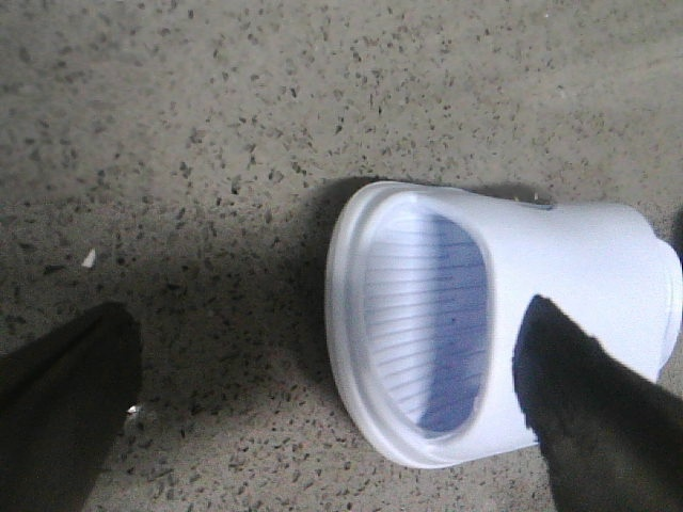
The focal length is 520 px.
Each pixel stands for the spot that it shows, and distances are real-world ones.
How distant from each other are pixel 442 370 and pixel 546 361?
3.56 inches

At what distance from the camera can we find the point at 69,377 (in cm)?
7.8

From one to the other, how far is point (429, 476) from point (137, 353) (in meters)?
0.146

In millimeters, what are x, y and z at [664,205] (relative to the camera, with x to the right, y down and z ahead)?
(209, -18, 343)

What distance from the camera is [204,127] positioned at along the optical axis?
15.4 centimetres

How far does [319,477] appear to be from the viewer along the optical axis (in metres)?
0.173

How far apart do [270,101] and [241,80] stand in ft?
0.037

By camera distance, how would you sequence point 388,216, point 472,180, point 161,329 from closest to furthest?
point 161,329 < point 388,216 < point 472,180

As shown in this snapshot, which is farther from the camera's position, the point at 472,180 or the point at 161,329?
the point at 472,180

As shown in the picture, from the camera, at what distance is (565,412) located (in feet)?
0.281

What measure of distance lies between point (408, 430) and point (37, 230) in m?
0.118

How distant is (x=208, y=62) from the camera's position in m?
0.157

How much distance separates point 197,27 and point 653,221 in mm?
301

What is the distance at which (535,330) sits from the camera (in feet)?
0.319

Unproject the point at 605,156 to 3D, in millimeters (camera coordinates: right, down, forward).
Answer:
(149, -43, 299)

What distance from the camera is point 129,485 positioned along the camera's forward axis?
0.447 feet

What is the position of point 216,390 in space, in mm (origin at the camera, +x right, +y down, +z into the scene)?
(-37, 46, 152)

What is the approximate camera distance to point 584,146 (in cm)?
28.6

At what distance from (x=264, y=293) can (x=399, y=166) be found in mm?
75

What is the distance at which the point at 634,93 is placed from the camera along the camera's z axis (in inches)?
12.84

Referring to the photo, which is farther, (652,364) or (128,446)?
(652,364)

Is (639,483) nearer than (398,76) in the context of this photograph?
Yes

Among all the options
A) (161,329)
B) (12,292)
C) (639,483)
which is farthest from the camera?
(161,329)
